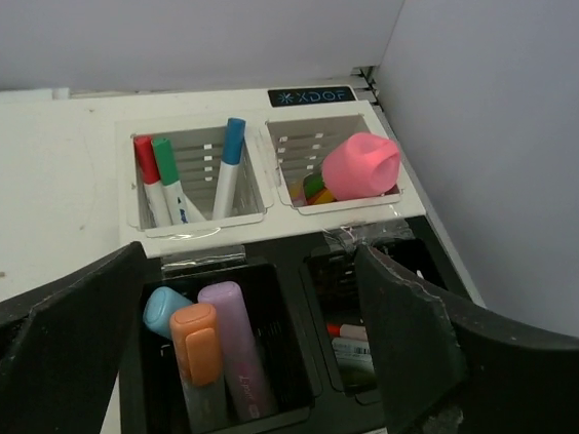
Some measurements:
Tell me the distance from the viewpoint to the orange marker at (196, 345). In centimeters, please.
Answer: 19.6 centimeters
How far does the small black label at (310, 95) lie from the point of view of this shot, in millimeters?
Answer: 509 millimeters
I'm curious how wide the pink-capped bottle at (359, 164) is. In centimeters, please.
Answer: 5.0 centimeters
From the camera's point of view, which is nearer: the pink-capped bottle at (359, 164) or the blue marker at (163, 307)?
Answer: the blue marker
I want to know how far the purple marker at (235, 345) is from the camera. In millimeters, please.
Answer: 218 millimeters
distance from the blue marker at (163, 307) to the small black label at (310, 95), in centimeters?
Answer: 37.7 centimeters
